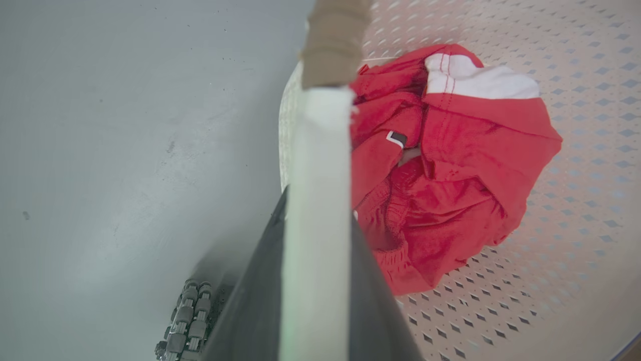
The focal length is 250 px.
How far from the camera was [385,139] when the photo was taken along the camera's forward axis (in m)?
0.18

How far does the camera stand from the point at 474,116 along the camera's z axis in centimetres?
17.1

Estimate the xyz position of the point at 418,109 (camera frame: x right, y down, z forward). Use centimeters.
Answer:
(7.4, -4.7, 18.3)

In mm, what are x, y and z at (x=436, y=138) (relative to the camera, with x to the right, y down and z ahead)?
(83, -25, 174)

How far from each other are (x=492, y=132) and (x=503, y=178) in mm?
34

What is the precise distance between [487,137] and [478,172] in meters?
0.03

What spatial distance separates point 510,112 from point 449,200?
78 millimetres

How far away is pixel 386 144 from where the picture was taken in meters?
0.18

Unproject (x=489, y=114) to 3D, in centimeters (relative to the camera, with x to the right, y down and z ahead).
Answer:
(12.1, -4.2, 17.1)

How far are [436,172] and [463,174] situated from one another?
0.77 inches

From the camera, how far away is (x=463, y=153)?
171mm

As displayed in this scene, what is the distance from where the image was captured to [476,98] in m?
0.17

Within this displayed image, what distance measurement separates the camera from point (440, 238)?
180mm

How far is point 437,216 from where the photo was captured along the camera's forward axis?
178 mm

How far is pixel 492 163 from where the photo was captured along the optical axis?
0.17 m

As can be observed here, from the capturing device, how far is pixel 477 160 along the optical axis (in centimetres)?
17.0
